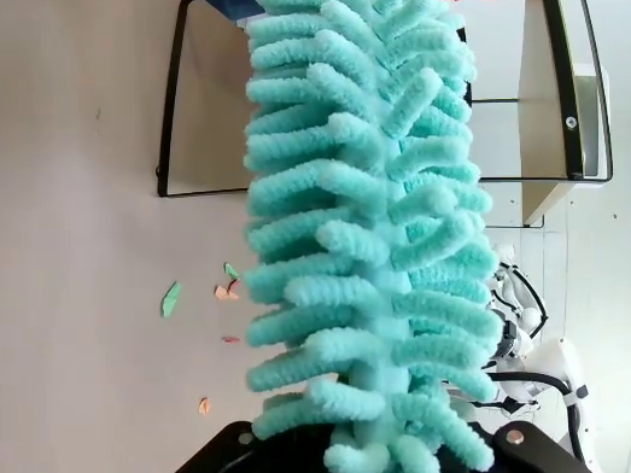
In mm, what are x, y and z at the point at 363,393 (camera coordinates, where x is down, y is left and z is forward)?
(34, -10, 91)

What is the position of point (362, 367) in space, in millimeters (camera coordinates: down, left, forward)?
(29, -10, 93)

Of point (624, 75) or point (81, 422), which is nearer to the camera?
point (81, 422)

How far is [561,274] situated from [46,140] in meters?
3.96

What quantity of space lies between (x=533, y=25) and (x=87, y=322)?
0.44 meters

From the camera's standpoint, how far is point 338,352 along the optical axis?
0.09 meters

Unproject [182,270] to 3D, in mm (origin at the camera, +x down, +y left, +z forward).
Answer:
(33, 130, 413)

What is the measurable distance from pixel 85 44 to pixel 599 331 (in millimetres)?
4079

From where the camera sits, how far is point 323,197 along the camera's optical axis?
102 millimetres

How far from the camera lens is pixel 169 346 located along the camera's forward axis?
0.39 meters

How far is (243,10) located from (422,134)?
0.48 metres

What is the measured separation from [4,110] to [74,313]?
0.509ft

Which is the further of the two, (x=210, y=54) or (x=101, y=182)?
(x=210, y=54)

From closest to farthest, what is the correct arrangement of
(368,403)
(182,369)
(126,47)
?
(368,403) → (126,47) → (182,369)

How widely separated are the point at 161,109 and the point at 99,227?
5.10 inches

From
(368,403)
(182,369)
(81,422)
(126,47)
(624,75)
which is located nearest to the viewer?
(368,403)

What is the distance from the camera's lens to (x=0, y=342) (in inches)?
8.93

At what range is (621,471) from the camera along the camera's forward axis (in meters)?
2.94

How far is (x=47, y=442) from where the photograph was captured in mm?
251

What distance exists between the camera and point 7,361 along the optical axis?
23.1cm

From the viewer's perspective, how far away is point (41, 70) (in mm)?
252

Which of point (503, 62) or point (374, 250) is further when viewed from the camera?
point (503, 62)

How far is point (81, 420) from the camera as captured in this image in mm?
285
